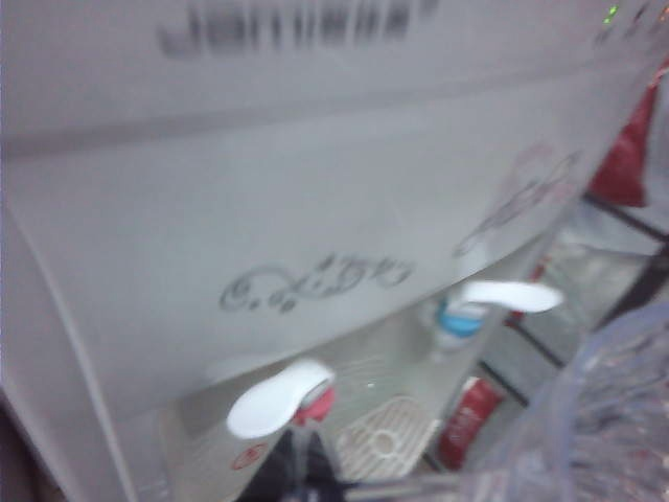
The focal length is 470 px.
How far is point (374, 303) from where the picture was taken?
0.660ft

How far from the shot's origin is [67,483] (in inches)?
6.71

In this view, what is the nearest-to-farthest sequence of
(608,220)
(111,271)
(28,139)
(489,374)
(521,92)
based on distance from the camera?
1. (28,139)
2. (111,271)
3. (521,92)
4. (608,220)
5. (489,374)

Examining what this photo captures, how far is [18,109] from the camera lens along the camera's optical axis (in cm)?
8.4

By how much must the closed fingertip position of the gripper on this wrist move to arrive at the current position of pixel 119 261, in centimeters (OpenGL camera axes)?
(-4.6, 3.6, -2.3)

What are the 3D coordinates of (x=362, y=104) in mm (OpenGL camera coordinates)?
(5, 40, -128)

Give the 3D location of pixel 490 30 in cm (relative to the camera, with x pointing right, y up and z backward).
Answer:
(4.3, 6.4, -13.8)

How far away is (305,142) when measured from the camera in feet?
0.411

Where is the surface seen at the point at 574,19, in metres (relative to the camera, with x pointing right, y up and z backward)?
(0.077, 0.077, -0.158)

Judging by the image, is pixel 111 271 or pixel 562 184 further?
pixel 562 184

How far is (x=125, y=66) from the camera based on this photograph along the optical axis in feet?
0.292

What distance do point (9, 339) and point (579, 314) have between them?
566 mm

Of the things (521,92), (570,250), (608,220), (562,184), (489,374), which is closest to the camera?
(521,92)

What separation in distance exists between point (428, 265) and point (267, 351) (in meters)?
0.079

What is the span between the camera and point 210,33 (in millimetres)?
94

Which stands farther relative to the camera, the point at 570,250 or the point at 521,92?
the point at 570,250

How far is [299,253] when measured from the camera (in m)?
0.152

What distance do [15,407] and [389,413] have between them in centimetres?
34.2

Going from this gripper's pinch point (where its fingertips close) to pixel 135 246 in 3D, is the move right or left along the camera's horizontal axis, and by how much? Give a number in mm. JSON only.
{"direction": "left", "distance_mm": 42}

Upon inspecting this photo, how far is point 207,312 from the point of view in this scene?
0.477ft

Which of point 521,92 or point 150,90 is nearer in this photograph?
point 150,90

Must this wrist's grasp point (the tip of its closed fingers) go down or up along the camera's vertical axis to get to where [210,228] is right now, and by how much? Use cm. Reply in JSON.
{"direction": "up", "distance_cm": 4.4}

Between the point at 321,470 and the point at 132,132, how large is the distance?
0.076 metres

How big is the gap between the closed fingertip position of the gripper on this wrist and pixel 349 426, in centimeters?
34.2

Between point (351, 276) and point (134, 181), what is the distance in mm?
91

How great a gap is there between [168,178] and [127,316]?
4.4cm

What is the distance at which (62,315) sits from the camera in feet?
0.392
